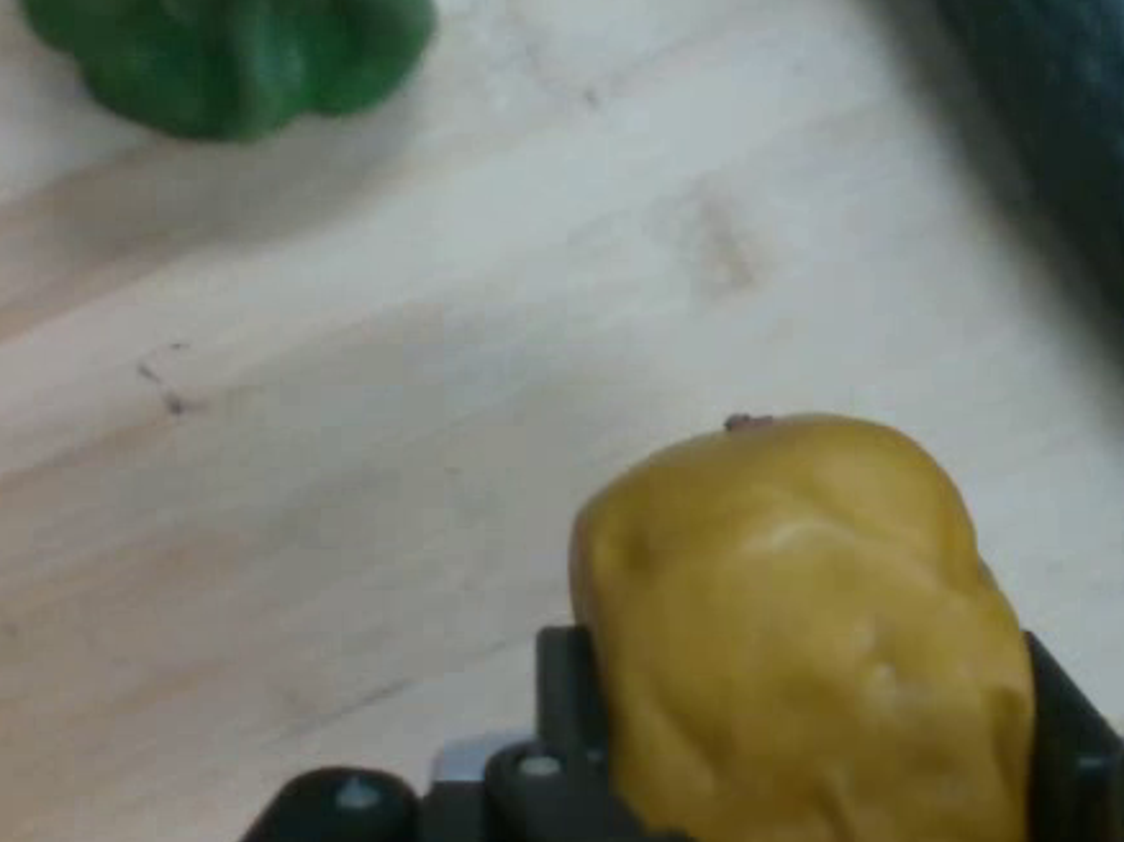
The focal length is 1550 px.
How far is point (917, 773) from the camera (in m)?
0.15
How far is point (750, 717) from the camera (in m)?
0.15
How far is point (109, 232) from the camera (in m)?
0.28
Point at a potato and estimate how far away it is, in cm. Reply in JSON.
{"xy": [812, 673], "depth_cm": 15.3}
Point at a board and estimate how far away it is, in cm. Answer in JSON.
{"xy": [476, 373], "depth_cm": 27.7}
